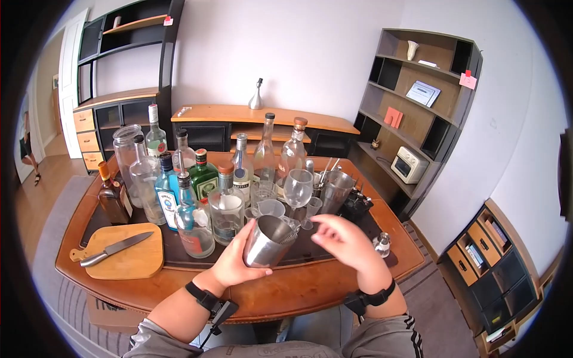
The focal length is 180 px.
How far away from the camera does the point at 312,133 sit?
170.8cm

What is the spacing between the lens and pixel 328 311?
0.47 meters

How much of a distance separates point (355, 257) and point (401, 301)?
0.607ft

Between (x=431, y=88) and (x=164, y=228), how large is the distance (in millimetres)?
2171

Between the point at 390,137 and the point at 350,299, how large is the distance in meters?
2.09

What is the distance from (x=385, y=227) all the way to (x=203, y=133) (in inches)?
58.41

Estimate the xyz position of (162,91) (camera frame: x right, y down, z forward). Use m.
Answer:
(-1.140, -0.725, 1.171)

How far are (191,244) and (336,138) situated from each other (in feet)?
5.60

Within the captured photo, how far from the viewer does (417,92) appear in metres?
1.43

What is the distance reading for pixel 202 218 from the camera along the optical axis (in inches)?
15.67

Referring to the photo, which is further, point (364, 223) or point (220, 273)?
point (364, 223)

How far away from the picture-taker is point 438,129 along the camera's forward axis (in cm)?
135.4

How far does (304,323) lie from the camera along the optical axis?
44.9 centimetres

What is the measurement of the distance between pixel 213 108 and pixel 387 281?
166.6 cm

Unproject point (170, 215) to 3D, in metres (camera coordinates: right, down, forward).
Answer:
(-0.324, 0.110, 0.395)

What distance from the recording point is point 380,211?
2.338ft

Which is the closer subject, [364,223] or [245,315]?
[245,315]

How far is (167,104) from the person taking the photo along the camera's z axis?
51.88 inches

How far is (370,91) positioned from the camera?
1.86 metres

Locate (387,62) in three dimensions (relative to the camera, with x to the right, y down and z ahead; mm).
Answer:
(1039, -1237, 1560)
